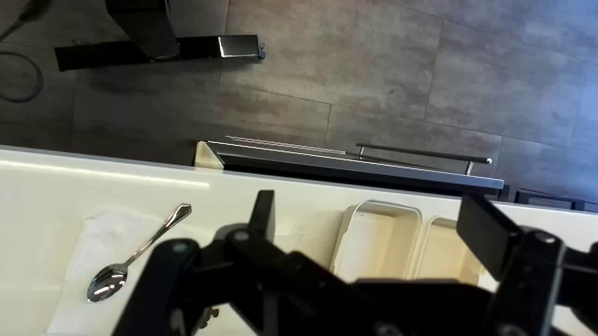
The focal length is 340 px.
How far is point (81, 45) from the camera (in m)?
1.219
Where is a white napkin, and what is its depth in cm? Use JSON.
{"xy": [117, 230], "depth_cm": 46.1}
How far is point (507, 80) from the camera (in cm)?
162.4
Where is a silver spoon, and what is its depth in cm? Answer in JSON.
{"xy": [109, 280], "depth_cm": 46.4}
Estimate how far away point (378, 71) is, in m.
1.460
